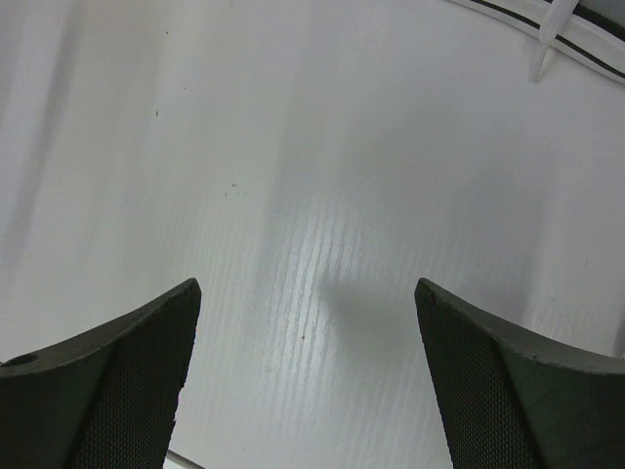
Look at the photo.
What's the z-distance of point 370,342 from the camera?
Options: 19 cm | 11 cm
19 cm

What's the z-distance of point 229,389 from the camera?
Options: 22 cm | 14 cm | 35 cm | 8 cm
22 cm

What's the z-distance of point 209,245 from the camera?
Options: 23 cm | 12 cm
23 cm

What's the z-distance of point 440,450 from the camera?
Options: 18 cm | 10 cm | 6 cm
18 cm

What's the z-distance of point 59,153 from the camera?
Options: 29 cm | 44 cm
29 cm

